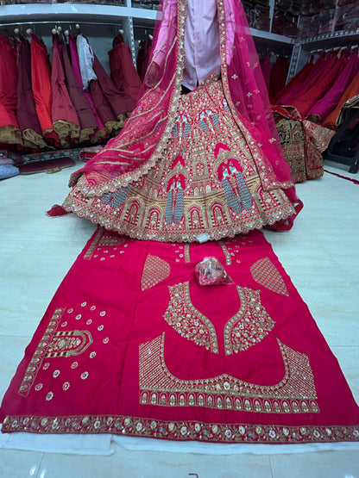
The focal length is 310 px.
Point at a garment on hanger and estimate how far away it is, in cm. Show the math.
Location: (42, 89)
Opposite edges: (35, 34), (50, 144)
Span in the image = √((50 − 35)² + (144 − 34)²) = 111 px
Physical span ≈ 100.0 cm
Depth = focal length × physical span / span in the image = 310 × 100.0 / 111 = 279.3 cm
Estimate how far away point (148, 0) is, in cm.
314.0
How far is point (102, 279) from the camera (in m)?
1.554
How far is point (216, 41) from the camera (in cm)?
193.2
